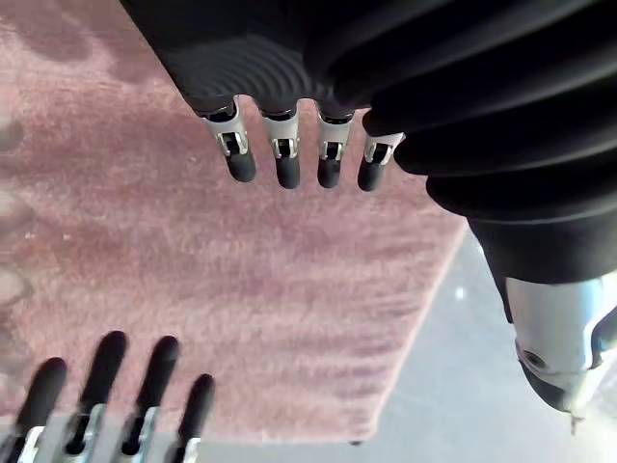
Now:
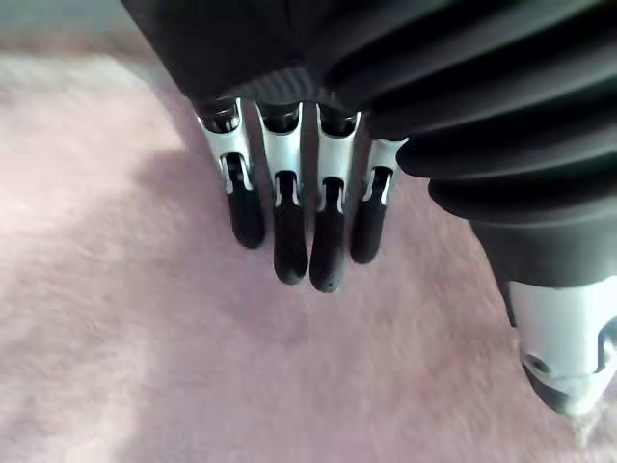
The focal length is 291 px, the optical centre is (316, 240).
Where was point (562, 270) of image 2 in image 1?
on the gripper
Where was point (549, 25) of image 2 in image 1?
on the gripper
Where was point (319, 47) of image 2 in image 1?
on the gripper
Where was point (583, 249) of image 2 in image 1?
on the gripper
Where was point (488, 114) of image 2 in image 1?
on the gripper
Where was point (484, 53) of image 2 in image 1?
on the gripper
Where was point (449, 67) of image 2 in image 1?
on the gripper
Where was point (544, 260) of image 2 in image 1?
on the gripper
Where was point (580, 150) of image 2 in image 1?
on the gripper
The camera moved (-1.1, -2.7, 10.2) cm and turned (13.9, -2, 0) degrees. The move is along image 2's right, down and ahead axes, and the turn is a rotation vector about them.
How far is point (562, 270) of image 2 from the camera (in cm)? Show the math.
Same point in image 1: it moves with the camera, so can't triangulate
Estimated depth ≈ 6.9 cm
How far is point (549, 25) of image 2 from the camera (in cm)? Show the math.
Same point in image 1: it moves with the camera, so can't triangulate
Estimated depth ≈ 4.2 cm
